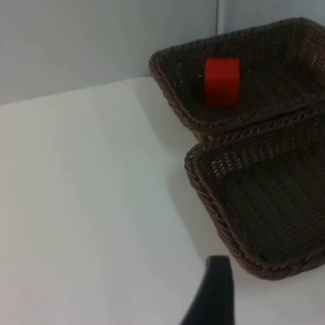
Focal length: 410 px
Any idea how wide the red cube at (221, 81) is? Answer in mm. Answer in JSON.

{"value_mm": 50}

Estimate the distance between the camera and the red cube at (221, 81). Answer in mm. Answer in JSON.

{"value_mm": 585}

